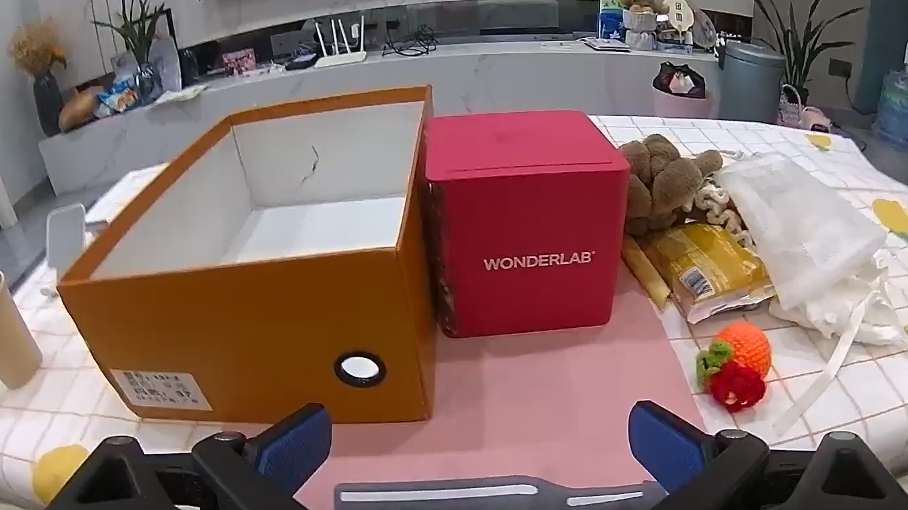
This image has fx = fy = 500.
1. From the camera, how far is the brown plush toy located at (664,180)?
The distance between the lens and the brown plush toy located at (664,180) is 34.8 centimetres.
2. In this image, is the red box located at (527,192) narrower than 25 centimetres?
yes
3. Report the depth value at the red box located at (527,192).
The range from the camera to the red box located at (527,192) is 29.4 centimetres.
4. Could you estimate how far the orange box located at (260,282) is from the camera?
In camera coordinates, the orange box located at (260,282) has a depth of 23.1 centimetres.
